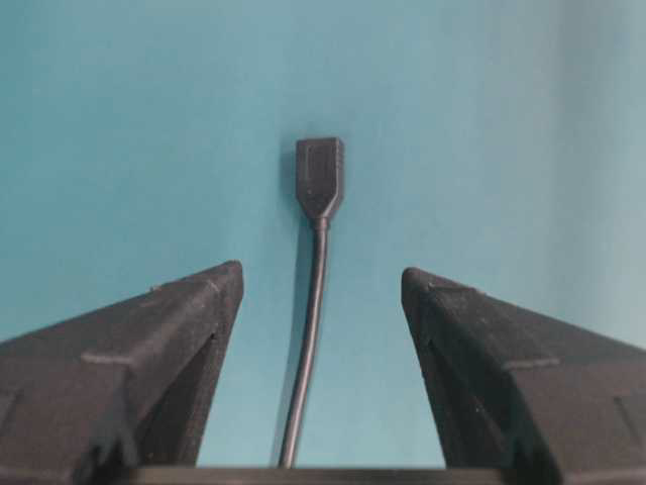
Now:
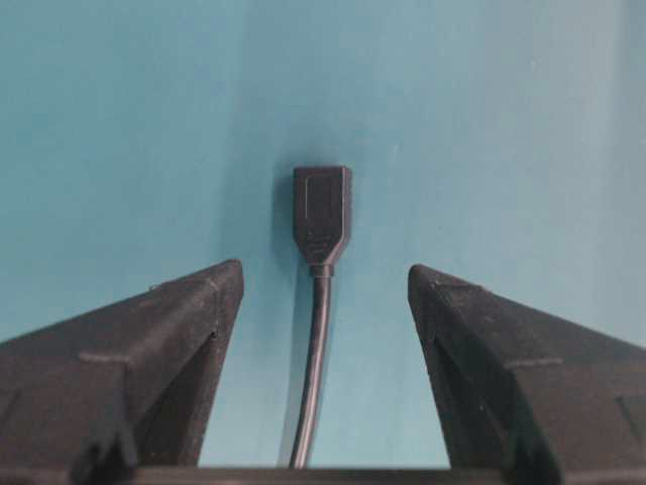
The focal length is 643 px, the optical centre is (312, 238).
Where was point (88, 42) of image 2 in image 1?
[126, 41]
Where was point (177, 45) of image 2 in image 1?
[199, 44]
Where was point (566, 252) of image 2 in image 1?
[528, 212]
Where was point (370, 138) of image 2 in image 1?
[360, 118]
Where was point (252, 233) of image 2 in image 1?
[260, 197]
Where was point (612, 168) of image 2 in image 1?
[563, 142]
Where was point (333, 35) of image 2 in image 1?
[328, 36]
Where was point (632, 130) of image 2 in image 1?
[578, 112]
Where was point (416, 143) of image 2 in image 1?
[398, 123]
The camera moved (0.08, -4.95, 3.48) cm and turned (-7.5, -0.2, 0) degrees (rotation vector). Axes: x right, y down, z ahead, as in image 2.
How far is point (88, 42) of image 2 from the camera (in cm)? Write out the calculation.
Same point in image 1: (126, 41)
Lens distortion: small
With the camera's turn undone = (126, 41) rotated by (7.5, 0.2, 0) degrees = (119, -55)
Parallax in y = -55 - 42 = -97 px
Pixels from centre = -55 - 238 = -293 px
Depth = (focal length * move down - pixels from centre * move ahead) / parallax = (643 * (-4.95) - (-293) * 3.48) / (-97) = (-3182.85 - (-1019.64)) / (-97) = -2163.21 / (-97) = 22.3 cm
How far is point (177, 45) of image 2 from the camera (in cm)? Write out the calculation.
Same point in image 1: (199, 44)
Lens distortion: small
With the camera's turn undone = (199, 44) rotated by (7.5, 0.2, 0) degrees = (196, -52)
Parallax in y = -52 - 45 = -97 px
Pixels from centre = -52 - 238 = -290 px
Depth = (focal length * move down - pixels from centre * move ahead) / parallax = (643 * (-4.95) - (-290) * 3.48) / (-97) = (-3182.85 - (-1009.2)) / (-97) = -2173.65 / (-97) = 22.4 cm
